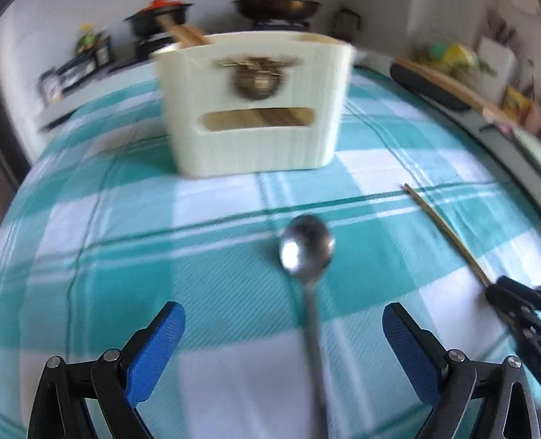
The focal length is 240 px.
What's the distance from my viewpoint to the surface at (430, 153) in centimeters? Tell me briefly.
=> Maybe 27.3 cm.
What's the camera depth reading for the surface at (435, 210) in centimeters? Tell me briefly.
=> Approximately 20.0 cm.
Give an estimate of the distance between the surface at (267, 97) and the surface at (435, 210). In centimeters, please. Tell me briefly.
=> It's about 19.0 cm.
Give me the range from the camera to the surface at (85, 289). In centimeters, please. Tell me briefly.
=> Depth: 14.3 cm.
